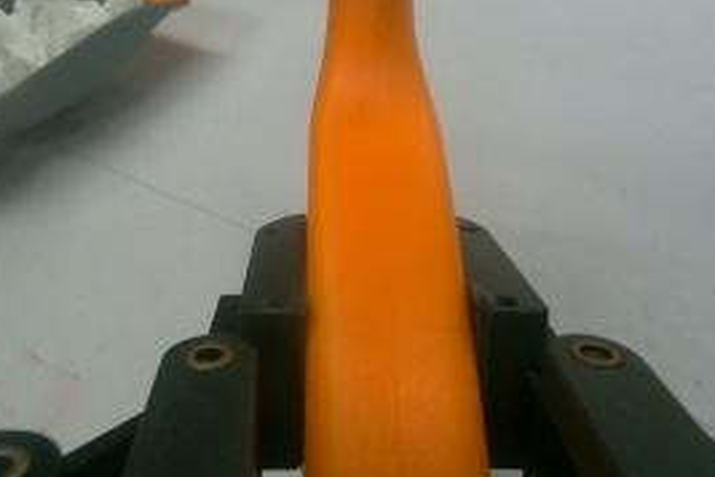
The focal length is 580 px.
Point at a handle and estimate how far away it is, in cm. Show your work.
Pixel: (384, 242)
Edges: (306, 230), (459, 230)
Span in the image = 459 - 306 = 153 px
Real span ~ 2.3 cm
Distance from the camera = focal length * real span / span in the image = 580 * 2.3 / 153 = 8.7 cm
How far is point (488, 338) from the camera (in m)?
0.076
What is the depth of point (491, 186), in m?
0.204
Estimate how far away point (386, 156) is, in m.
0.094
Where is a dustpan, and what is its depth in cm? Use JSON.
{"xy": [36, 57], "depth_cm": 31.6}
